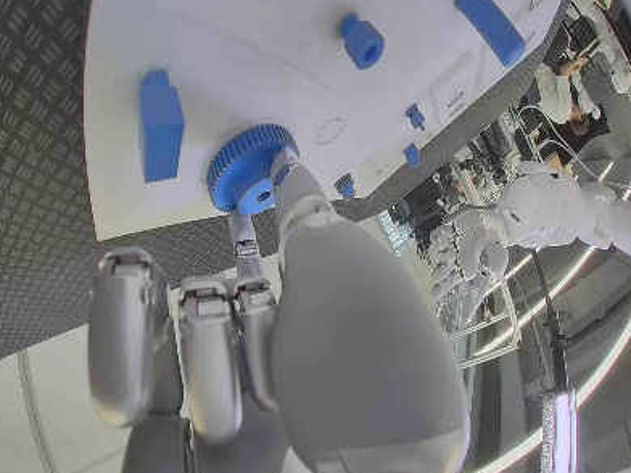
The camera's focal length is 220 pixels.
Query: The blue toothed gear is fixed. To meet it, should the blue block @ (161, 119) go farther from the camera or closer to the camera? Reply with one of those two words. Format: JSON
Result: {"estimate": "farther"}
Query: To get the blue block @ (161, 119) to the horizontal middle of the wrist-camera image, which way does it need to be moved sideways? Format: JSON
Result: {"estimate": "right"}
